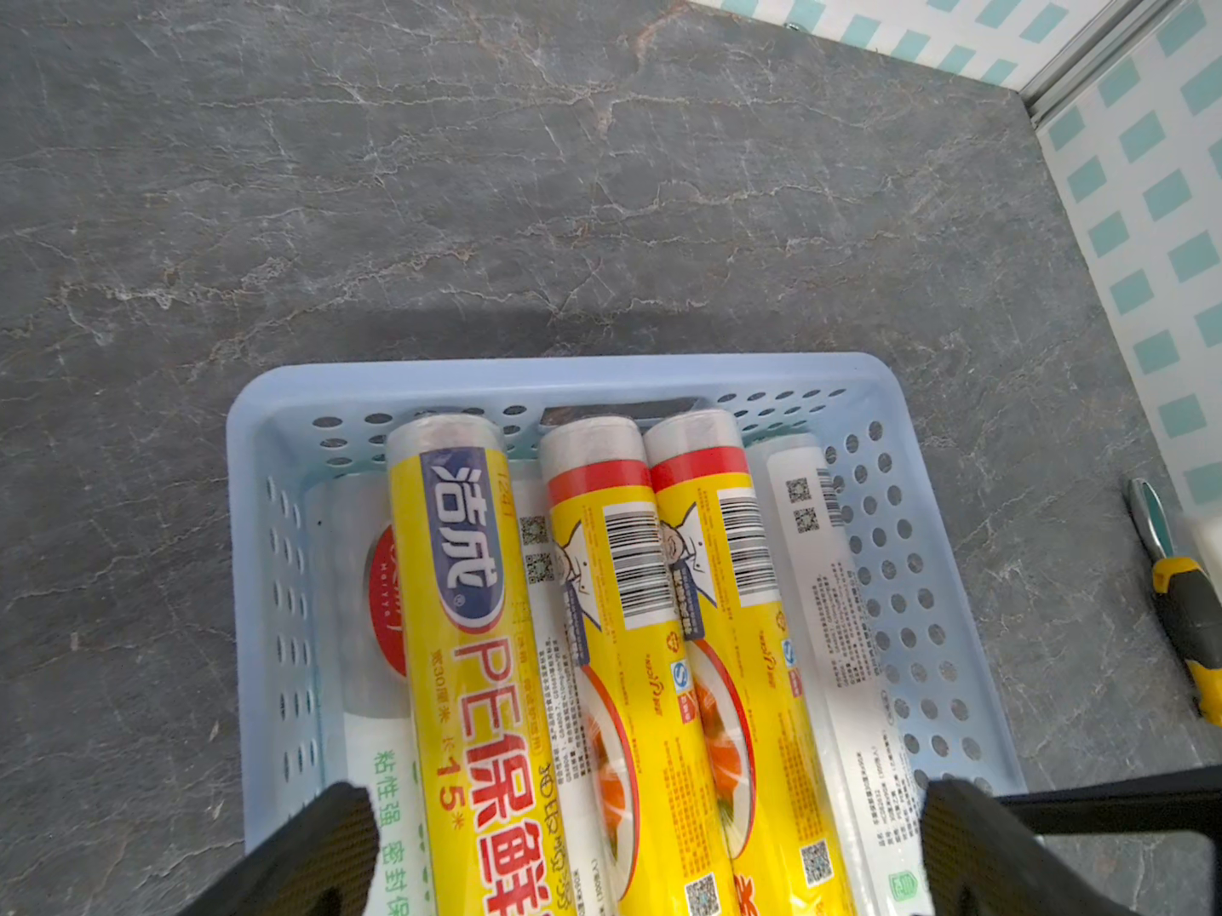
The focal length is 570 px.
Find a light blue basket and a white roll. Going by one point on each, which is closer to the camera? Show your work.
Light blue basket: pixel (311, 416), depth ≈ 17.2 cm
White roll: pixel (697, 431), depth ≈ 21.7 cm
Compare the depths: 17.2 < 21.7
Closer: light blue basket
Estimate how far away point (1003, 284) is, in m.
0.457
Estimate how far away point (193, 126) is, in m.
0.259
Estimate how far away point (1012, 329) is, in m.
0.445
